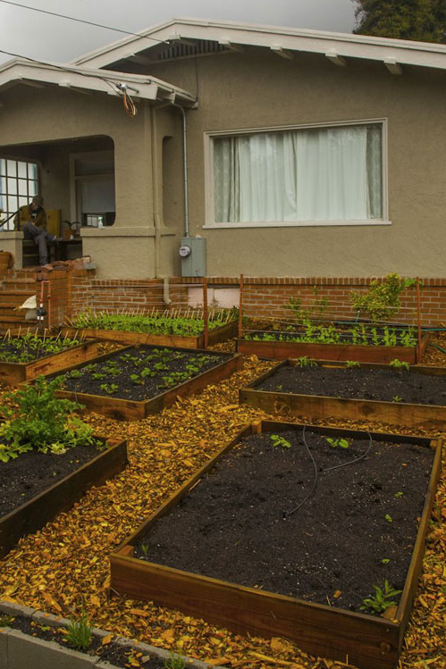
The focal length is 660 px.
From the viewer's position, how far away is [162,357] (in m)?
7.16

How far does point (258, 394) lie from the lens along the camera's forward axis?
5.64 meters

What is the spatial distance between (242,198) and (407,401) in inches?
223

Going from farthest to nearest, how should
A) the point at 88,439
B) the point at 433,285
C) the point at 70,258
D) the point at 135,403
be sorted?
the point at 70,258
the point at 433,285
the point at 135,403
the point at 88,439

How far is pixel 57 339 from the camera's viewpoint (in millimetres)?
7994

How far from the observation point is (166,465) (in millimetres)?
4605

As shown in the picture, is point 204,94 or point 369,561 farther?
point 204,94

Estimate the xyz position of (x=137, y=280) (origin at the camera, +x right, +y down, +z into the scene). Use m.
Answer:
(-1.32, -0.84, 10.07)

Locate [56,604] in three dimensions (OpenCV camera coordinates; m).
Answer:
(-0.76, 1.22, 3.06)

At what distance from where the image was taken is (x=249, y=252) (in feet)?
33.4

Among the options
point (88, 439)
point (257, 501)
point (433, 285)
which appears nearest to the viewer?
point (257, 501)

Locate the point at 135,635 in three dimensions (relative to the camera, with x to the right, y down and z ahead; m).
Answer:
(-0.37, 1.26, 2.84)

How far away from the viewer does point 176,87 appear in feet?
32.9

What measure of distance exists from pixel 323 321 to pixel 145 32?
5064mm

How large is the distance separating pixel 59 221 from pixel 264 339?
22.1 feet

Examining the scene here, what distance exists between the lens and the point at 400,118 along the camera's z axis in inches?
359

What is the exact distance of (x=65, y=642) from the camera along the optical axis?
2.78 meters

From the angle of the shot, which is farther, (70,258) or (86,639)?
(70,258)

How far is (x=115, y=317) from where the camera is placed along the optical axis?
8979 mm

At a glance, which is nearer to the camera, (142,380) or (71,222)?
(142,380)

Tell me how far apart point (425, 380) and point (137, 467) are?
2897 millimetres

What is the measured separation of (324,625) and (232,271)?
7.91 m

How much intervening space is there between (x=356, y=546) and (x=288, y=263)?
699 centimetres
